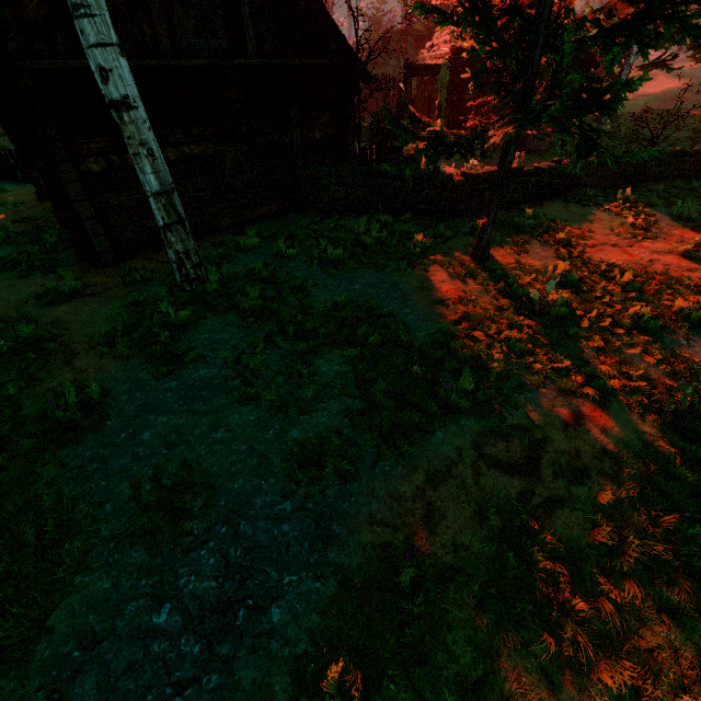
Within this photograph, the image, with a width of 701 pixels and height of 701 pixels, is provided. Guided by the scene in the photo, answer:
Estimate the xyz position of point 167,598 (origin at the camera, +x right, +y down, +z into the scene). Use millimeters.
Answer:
(-1575, 2130, 3010)

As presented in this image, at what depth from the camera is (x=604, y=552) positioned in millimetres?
3570

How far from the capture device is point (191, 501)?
3627 millimetres

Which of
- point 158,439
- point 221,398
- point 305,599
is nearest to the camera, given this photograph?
point 305,599

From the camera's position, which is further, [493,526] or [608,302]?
[608,302]

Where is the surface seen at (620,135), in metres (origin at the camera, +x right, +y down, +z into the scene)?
(16.33, -13.02, 21.20)

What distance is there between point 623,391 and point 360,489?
4139mm

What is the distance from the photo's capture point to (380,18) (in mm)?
52281

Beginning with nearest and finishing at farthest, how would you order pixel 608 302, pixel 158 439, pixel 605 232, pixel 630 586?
pixel 630 586
pixel 158 439
pixel 608 302
pixel 605 232

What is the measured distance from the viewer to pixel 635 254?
840 centimetres

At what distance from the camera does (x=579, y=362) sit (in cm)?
553

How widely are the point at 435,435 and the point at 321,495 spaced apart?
161 cm

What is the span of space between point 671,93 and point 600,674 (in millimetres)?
53820

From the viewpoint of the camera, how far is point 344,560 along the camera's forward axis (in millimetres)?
3342

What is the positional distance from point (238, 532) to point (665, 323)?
298 inches

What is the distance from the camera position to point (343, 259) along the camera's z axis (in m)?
8.15

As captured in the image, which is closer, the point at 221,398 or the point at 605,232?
the point at 221,398

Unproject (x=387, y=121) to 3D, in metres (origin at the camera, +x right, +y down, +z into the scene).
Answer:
(0.67, -4.18, 6.39)

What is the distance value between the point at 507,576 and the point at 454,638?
2.49 ft

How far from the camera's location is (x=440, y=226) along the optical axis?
898 cm

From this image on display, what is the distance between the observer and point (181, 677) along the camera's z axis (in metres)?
2.66

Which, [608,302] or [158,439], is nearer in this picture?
[158,439]

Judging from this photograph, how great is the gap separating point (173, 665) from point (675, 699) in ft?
13.1
